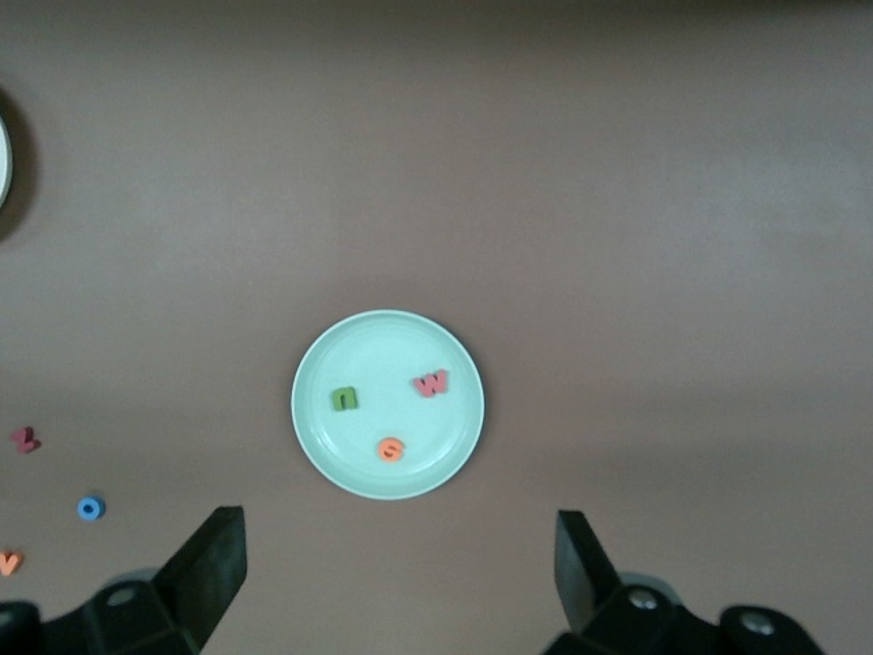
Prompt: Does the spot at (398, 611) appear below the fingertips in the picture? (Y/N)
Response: Y

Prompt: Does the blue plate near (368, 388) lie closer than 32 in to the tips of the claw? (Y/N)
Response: Y

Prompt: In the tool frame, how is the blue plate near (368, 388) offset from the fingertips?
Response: left by 2.4 in, then down by 1.9 in, then forward by 15.6 in

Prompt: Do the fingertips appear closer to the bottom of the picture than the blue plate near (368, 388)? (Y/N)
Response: Y

